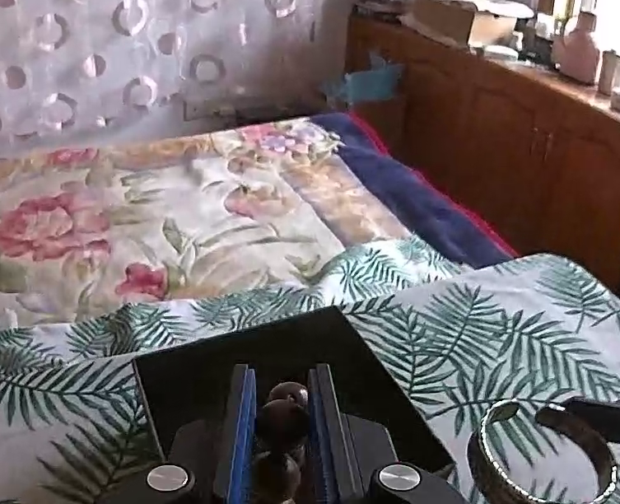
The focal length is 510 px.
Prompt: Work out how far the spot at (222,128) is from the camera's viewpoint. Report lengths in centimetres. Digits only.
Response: 212.6

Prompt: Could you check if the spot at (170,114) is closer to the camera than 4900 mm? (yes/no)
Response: yes

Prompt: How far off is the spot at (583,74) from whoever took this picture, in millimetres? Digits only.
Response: 1428

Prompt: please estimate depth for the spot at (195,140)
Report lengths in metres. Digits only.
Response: 1.344

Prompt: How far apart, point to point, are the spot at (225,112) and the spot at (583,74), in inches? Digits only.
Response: 56.4

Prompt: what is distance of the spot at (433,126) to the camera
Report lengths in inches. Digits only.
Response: 72.1

